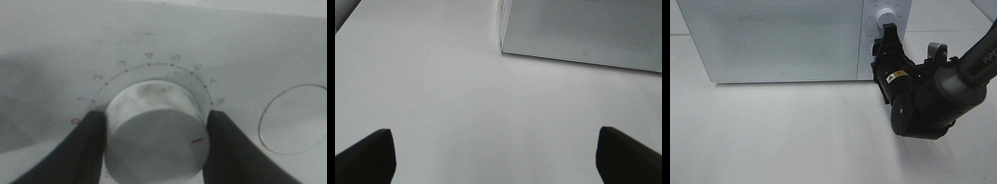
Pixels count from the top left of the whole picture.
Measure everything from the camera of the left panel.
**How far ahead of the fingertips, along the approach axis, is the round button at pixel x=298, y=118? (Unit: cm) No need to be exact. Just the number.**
1

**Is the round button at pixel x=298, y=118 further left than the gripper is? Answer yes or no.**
No.

